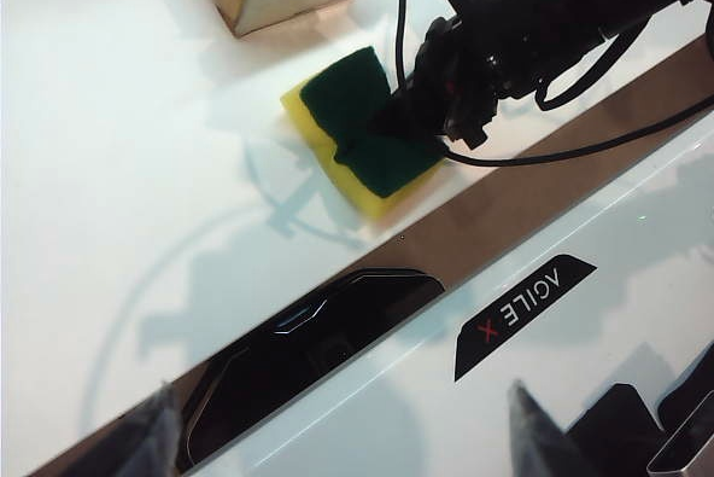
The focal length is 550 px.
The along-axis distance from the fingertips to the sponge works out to 24.5 cm.
